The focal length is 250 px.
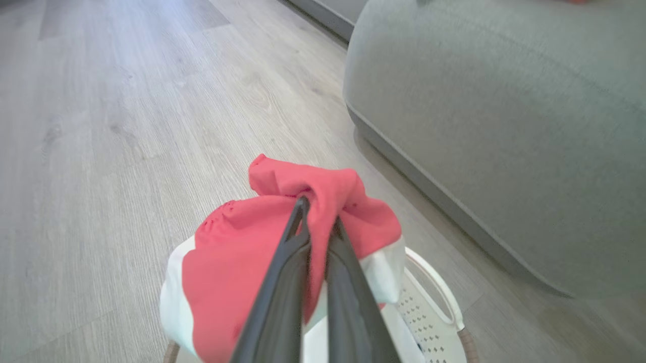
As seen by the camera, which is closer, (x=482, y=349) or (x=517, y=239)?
(x=517, y=239)

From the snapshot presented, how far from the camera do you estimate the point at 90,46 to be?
889 mm

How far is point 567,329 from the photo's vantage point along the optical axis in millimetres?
391

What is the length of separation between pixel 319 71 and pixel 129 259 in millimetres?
716

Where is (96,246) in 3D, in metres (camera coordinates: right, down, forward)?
(-0.425, 0.140, 0.451)

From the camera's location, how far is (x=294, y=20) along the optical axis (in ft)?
3.423

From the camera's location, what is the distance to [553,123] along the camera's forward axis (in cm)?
25.0

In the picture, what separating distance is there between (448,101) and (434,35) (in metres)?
0.091

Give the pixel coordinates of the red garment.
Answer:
[236, 252]

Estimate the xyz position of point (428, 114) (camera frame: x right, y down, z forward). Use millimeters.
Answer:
(163, -90, 369)

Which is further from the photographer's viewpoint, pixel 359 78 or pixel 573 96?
pixel 359 78

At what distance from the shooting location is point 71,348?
0.355m

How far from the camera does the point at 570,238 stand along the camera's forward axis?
275 mm

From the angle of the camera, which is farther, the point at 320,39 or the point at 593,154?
the point at 320,39

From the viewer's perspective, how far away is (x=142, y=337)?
1.215ft

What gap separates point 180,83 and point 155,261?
560 millimetres

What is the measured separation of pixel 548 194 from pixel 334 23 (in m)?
0.835

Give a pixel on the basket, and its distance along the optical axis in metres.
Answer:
(421, 312), 0.304 metres

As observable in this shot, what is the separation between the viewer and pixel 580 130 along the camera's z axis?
23.6cm
